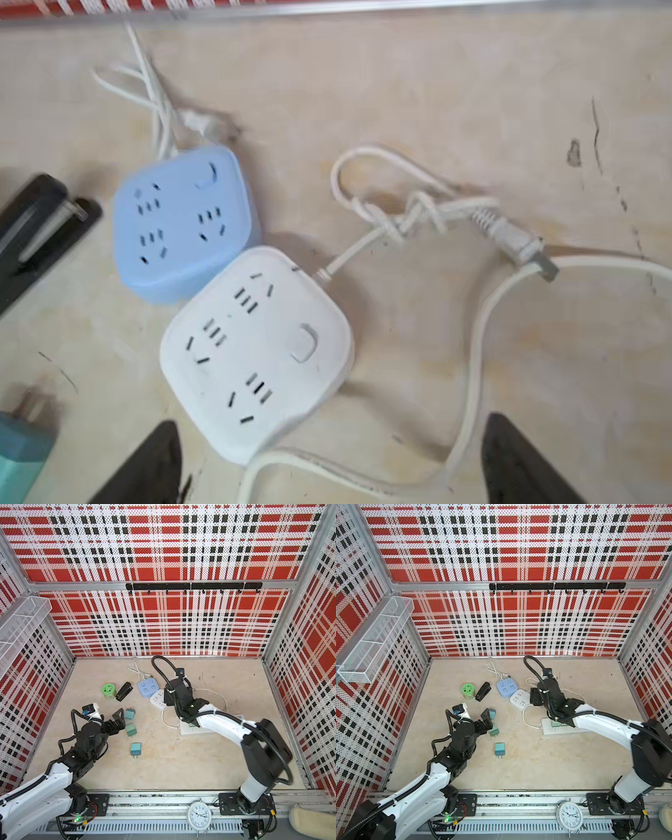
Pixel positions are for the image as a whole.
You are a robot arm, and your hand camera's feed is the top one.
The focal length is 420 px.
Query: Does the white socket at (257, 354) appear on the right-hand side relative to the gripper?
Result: No.
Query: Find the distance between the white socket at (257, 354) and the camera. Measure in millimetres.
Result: Roughly 243mm.
